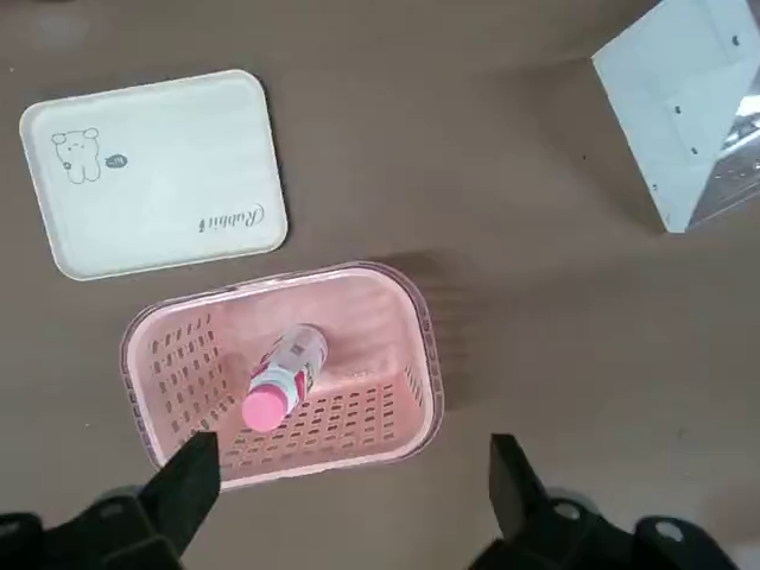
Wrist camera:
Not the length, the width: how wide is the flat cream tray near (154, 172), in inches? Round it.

12 in

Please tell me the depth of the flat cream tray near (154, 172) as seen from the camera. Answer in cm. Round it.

57 cm

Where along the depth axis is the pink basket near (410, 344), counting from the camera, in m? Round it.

0.45 m

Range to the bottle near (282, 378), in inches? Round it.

17 in

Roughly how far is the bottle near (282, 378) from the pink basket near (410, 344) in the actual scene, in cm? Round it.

13 cm

